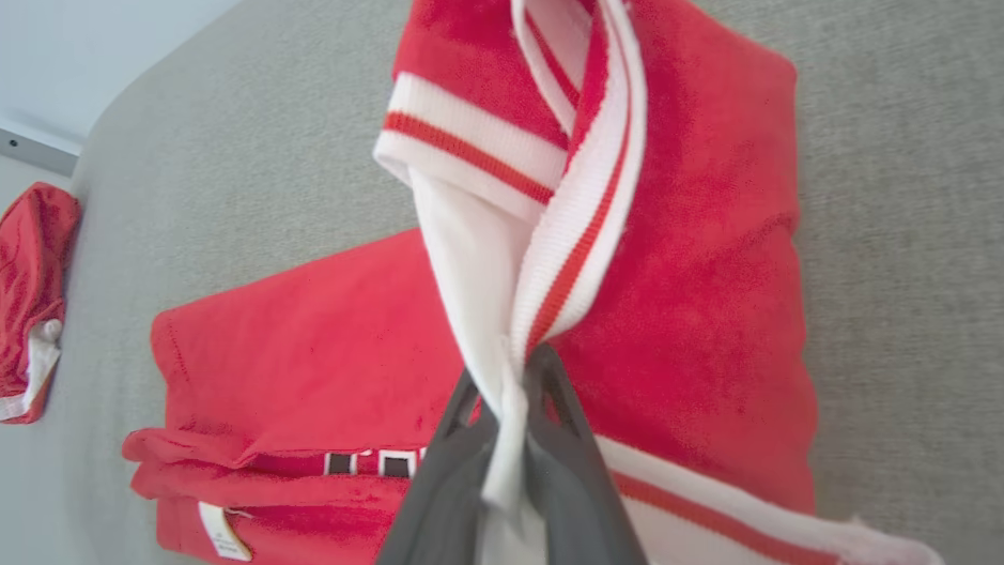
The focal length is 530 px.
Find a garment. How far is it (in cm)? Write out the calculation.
Pixel: (35, 232)
Opposite edges: (7, 423), (43, 183)
Size in pixels = sqrt((43 - 7)^2 + (423 - 183)^2) = 243 px
Real size: about 20.5 cm
Depth = focal length * real size / size in pixels = 530 * 20.5 / 243 = 44.7 cm
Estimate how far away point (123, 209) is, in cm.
39.3
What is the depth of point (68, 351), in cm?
40.5
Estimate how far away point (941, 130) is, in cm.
12.7
